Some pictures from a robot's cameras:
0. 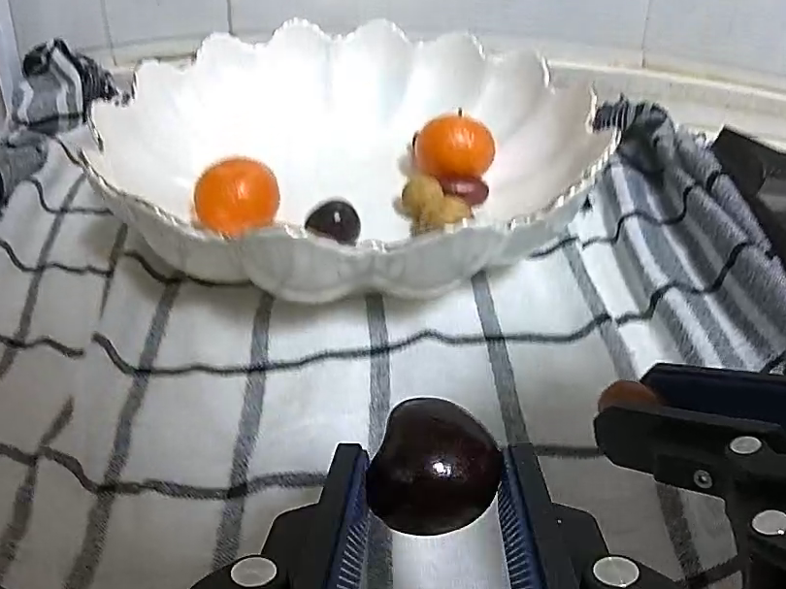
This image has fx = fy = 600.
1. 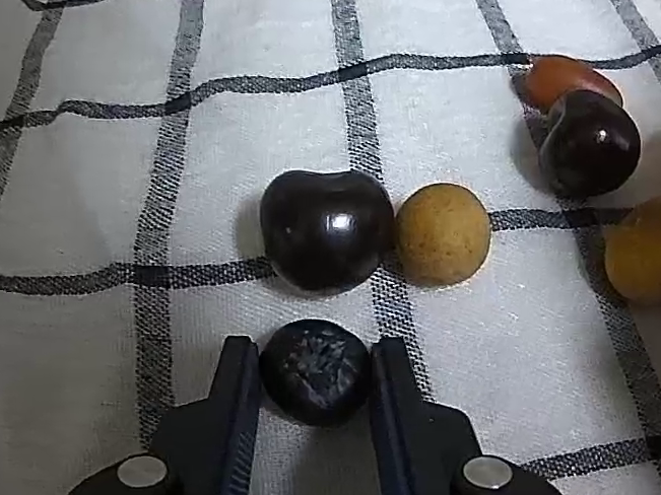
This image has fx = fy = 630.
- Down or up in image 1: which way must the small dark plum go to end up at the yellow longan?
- up
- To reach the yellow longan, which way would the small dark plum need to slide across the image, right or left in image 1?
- right
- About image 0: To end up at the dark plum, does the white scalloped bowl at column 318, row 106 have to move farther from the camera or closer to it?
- closer
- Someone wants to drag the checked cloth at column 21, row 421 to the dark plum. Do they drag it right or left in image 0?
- right
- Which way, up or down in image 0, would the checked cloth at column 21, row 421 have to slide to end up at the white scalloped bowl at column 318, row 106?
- up
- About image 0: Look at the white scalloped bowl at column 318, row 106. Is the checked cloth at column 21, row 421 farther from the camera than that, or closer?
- closer
